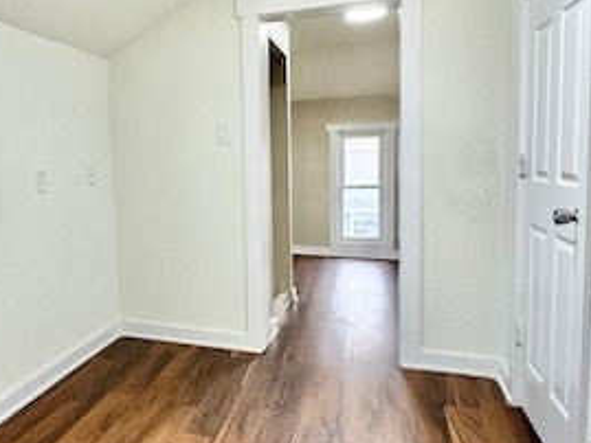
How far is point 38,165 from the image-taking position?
104 inches

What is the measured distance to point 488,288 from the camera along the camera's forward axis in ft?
10.5

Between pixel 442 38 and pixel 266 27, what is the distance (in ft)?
2.97

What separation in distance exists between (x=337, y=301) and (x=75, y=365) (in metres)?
2.26

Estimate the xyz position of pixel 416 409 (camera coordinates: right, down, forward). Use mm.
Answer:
(477, 800, 2761)

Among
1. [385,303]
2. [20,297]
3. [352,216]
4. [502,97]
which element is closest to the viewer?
[20,297]

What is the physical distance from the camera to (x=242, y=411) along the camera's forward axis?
262 cm

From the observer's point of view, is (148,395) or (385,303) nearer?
(148,395)

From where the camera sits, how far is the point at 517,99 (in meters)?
2.87

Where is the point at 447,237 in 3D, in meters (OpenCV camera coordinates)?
(0.67, 0.09, 3.20)

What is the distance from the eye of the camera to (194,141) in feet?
10.9

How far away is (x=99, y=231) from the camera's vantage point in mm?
3265

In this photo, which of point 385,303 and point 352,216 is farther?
point 352,216

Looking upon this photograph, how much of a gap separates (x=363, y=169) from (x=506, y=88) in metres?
4.02

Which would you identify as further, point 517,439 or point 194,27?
point 194,27

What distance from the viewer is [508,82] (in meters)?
3.02

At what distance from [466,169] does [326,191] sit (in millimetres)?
3979

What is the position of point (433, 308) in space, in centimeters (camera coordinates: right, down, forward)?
(63, 43, 324)

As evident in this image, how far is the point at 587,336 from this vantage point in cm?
195

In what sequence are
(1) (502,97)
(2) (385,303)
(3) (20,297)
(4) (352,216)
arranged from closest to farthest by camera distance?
1. (3) (20,297)
2. (1) (502,97)
3. (2) (385,303)
4. (4) (352,216)

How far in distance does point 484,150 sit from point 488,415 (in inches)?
46.3

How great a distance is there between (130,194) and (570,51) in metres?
2.14

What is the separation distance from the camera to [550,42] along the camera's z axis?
246cm
